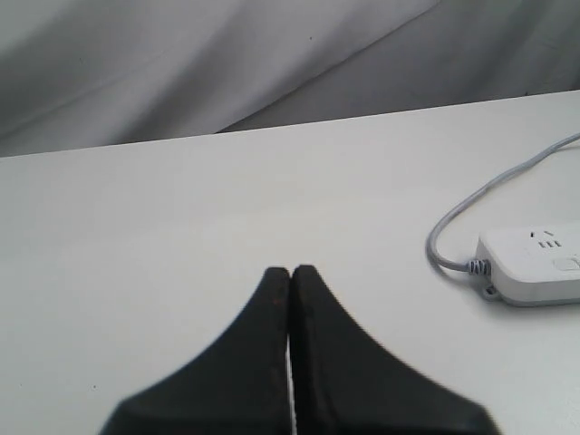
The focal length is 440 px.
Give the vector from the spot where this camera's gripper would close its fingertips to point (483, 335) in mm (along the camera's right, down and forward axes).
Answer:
(139, 68, 205)

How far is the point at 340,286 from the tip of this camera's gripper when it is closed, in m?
0.267

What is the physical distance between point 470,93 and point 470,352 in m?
0.857

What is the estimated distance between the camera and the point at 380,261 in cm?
40.2

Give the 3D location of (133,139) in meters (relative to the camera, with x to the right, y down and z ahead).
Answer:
(-0.321, -0.121, 0.929)

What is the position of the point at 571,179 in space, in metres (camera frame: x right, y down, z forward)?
(0.305, -0.019, 0.487)

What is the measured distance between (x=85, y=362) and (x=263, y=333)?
311 mm

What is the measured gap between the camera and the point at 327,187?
0.522 meters

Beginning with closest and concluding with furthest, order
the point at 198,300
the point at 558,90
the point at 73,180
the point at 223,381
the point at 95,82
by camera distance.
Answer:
the point at 223,381 < the point at 198,300 < the point at 73,180 < the point at 95,82 < the point at 558,90

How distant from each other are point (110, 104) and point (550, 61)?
0.971 m

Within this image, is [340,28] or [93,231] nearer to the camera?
[93,231]

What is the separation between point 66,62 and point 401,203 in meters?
0.690

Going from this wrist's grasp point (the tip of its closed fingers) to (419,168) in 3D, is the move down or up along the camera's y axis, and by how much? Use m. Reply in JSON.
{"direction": "up", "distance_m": 0.067}

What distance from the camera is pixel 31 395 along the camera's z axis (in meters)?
0.317

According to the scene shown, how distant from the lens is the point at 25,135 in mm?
896

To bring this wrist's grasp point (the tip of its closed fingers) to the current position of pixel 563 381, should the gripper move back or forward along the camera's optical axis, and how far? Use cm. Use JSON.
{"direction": "forward", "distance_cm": 16.9}

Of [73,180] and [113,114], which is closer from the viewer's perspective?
[73,180]

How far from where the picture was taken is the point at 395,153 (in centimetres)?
58.1

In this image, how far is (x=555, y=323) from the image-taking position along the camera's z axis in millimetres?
328

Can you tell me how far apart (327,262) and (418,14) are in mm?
714

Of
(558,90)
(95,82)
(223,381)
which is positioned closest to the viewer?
(223,381)

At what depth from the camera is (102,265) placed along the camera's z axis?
434 mm

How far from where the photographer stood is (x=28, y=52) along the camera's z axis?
81.3 cm

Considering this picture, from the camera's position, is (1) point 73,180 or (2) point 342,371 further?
(1) point 73,180

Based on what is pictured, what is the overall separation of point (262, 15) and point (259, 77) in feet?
0.386

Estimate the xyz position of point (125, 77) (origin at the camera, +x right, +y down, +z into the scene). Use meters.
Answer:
(-0.315, -0.232, 0.869)

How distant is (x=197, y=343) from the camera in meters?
0.343
